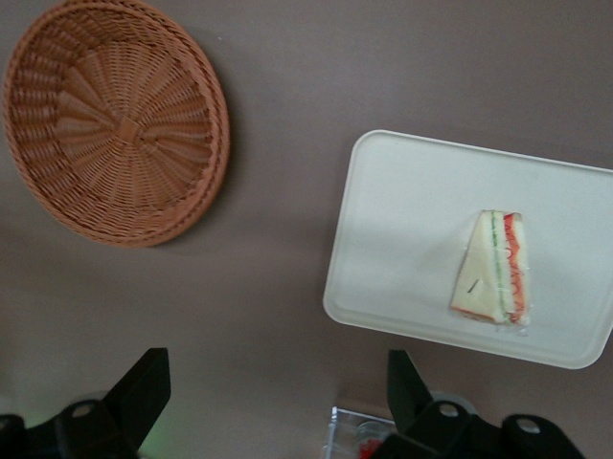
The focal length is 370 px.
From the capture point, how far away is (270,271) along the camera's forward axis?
52.5cm

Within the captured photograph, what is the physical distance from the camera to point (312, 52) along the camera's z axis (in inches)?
17.77

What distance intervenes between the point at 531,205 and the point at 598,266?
0.12 metres

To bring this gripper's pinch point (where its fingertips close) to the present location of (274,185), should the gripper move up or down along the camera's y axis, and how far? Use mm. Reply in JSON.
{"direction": "up", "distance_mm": 117}

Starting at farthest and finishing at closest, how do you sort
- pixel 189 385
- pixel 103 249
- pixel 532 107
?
pixel 189 385, pixel 103 249, pixel 532 107

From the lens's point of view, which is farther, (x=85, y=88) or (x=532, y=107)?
(x=85, y=88)

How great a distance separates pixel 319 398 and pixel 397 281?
221mm

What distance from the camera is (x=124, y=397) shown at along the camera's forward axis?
112mm

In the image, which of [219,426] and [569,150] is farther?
[219,426]

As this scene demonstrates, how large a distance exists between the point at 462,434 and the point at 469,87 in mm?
442

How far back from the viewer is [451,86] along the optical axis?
1.454 feet

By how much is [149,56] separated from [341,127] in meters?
0.25

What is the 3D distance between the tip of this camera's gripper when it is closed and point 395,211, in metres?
0.35

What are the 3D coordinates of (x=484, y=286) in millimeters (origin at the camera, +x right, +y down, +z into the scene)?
(234, 69, 494)

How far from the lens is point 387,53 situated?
443 millimetres

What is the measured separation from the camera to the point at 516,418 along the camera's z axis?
99 millimetres

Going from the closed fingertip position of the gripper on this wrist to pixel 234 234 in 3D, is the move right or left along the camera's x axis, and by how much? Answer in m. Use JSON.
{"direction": "left", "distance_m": 0.092}

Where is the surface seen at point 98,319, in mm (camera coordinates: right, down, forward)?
(-329, 133, 576)

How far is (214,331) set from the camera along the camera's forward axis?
0.56 m

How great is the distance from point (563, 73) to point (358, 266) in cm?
33.3

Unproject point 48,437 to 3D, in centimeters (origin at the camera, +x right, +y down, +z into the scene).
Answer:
(-7.0, 5.4, 9.9)

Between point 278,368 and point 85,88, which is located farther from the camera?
point 278,368

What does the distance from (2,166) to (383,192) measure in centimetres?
54.3

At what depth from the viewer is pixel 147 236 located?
1.548ft

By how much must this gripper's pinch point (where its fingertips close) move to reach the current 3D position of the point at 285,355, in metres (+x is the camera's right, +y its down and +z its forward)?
(-0.023, 0.128, 0.391)

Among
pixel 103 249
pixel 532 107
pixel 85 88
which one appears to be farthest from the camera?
pixel 103 249

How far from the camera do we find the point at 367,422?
0.56 meters
